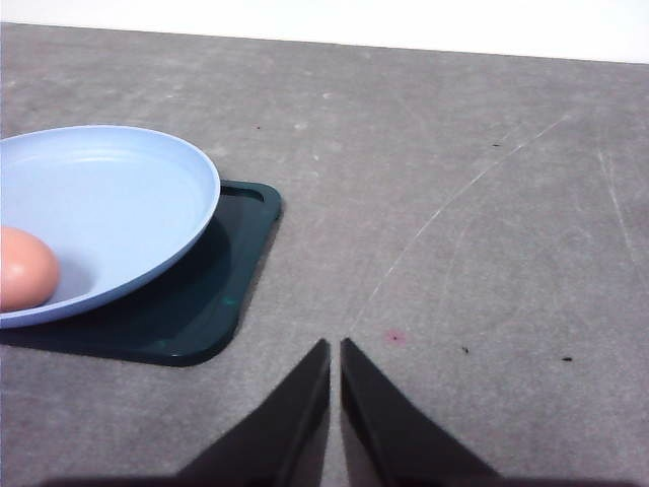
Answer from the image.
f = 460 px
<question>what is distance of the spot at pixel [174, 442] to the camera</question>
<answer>7.9 in</answer>
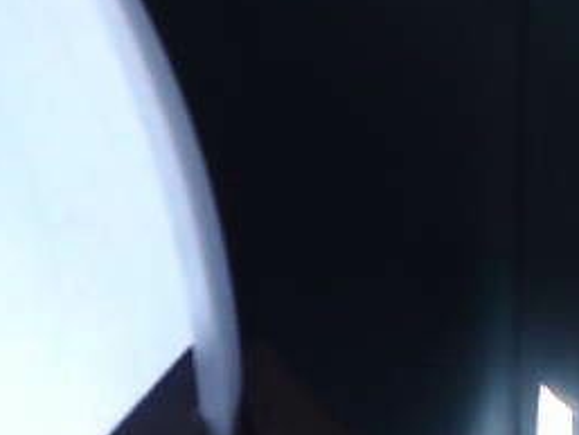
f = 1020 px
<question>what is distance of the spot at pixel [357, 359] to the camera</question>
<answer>6.0 in</answer>
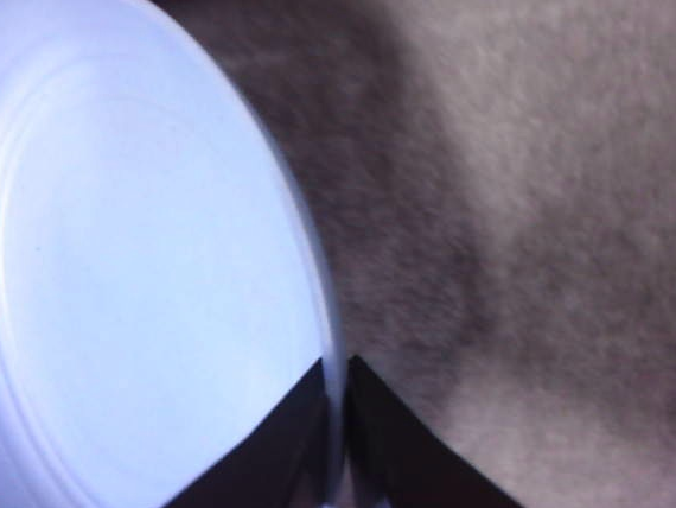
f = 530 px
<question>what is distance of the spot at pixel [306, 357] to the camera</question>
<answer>5.1 in</answer>
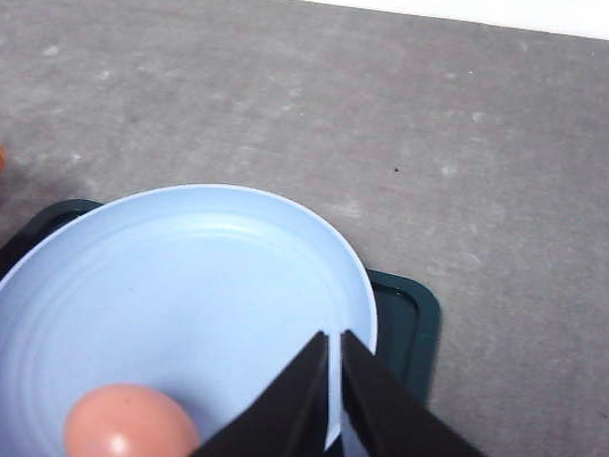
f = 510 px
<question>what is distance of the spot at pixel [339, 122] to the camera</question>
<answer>17.4 in</answer>
